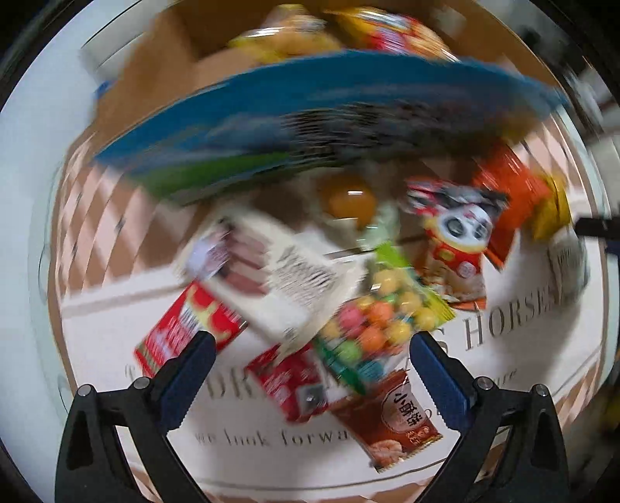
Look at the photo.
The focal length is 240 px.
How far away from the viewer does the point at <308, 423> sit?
15.8 centimeters.
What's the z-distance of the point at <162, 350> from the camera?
17.0 centimeters.
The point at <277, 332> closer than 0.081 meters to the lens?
No.
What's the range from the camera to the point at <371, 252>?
16.7 centimeters.
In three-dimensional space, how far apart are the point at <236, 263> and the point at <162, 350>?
11.0 centimeters.
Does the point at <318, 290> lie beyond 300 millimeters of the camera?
No.
